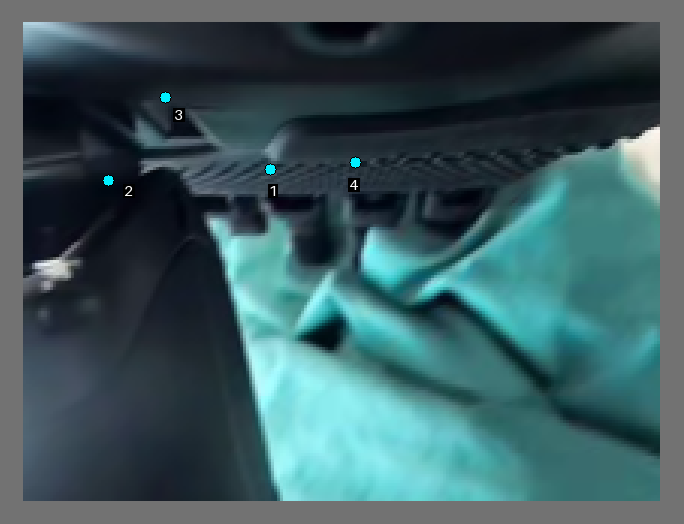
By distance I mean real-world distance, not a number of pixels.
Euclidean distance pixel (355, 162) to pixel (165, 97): 0.03 m
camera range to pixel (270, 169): 0.08 m
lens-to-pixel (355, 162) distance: 0.08 m
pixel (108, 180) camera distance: 0.06 m
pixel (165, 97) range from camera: 0.06 m
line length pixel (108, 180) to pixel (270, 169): 0.03 m
